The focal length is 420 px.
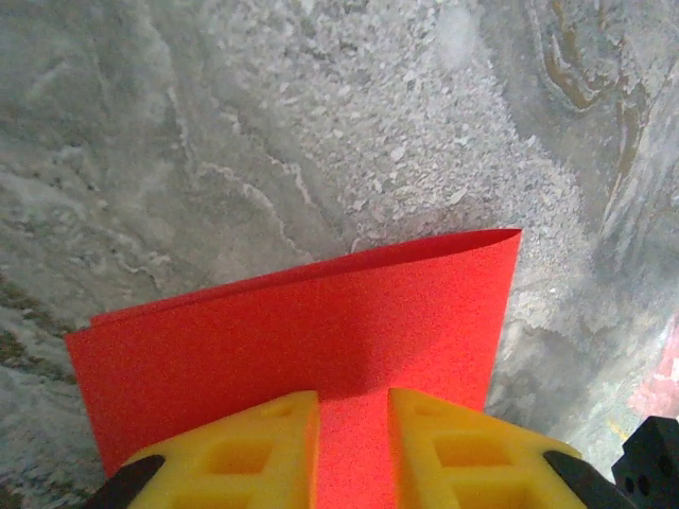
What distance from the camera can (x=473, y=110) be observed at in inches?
3.76

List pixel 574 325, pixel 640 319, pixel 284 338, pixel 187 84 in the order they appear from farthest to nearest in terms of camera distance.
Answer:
1. pixel 640 319
2. pixel 574 325
3. pixel 284 338
4. pixel 187 84

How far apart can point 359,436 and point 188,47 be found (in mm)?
92

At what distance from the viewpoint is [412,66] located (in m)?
0.08

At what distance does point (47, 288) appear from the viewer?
0.191 feet

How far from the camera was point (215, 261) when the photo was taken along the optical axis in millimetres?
71

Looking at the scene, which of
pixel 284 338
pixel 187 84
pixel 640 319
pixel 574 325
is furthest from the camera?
pixel 640 319

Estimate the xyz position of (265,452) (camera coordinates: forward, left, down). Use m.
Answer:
(0.070, 0.013, 0.033)

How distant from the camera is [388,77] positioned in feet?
0.26

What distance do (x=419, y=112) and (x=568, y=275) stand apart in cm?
9.5

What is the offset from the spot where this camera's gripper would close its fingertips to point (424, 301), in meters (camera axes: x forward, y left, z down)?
(0.007, -0.018, -0.024)

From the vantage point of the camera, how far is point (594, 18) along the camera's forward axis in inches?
4.37

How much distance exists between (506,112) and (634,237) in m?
0.11

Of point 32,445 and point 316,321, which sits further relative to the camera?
point 316,321

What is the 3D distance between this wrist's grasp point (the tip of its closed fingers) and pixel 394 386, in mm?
16

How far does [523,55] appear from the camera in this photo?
0.10m

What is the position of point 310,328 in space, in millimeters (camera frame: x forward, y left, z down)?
(84, 7, 15)

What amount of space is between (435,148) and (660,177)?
13.2 cm

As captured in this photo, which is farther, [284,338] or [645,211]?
[645,211]

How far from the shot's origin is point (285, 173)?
7.4 centimetres

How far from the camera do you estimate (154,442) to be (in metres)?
0.07

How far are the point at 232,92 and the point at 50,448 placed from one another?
0.06m

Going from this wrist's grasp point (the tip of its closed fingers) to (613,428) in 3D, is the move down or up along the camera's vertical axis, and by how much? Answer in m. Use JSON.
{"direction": "down", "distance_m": 0.065}

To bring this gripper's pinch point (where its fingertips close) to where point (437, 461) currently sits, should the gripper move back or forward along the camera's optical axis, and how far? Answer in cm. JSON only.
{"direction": "back", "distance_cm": 3.2}

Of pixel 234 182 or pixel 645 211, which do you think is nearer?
pixel 234 182

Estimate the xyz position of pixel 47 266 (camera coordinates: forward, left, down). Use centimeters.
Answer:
(5.8, 4.2, 0.2)
